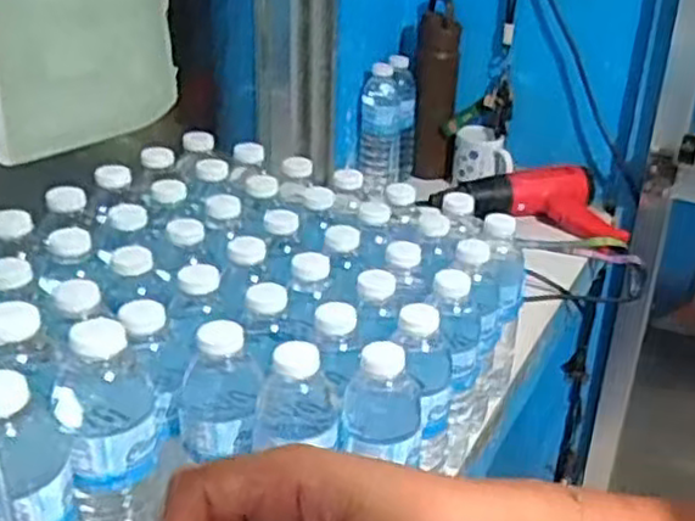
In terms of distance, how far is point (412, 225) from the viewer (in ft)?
2.596

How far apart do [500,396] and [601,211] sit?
551mm

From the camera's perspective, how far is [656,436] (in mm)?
2078

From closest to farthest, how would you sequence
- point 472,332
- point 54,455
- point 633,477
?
1. point 54,455
2. point 472,332
3. point 633,477

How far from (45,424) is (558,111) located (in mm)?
959

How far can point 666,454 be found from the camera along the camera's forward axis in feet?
6.723

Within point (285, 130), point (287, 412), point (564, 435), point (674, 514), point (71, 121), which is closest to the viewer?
point (674, 514)

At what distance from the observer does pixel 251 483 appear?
11.65 inches

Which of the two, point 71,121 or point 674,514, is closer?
point 674,514

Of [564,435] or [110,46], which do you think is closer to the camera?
[110,46]

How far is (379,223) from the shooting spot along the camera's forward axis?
799 millimetres

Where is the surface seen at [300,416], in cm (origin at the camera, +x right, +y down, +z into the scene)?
(-3.2, 11.8, 62.7)

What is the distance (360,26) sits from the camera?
125.0 centimetres

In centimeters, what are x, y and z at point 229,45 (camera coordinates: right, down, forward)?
(-17.0, -32.7, 132.4)

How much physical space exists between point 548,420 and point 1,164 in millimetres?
1030

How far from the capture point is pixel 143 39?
90.1 cm

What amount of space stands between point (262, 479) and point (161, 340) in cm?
35.6

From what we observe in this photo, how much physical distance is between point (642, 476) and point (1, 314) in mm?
1847

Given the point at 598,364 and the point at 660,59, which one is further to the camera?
the point at 598,364

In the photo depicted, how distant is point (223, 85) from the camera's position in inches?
53.48

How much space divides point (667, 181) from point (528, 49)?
301mm

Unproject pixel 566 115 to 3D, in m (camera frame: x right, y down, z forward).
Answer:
(0.348, -0.231, 1.263)

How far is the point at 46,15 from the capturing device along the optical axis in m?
0.791
